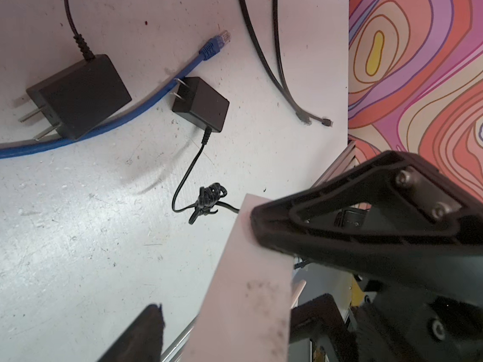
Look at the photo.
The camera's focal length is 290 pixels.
<question>Suppose a pointer is wrongly resting on the small black adapter at <83, 93> instead of the smaller adapter at <200, 104>. To fix it, should it slide left or right in the picture?</question>
<answer>right</answer>
<question>Which is horizontally closer to the image's right edge, the smaller adapter at <200, 104> or the small black adapter at <83, 93>?</question>
<answer>the smaller adapter</answer>
<question>Suppose one were moved onto the camera's line of sight to the other, both keeping their distances. Which of the small black adapter at <83, 93> or the smaller adapter at <200, 104> would be blocked?</question>
<answer>the smaller adapter</answer>
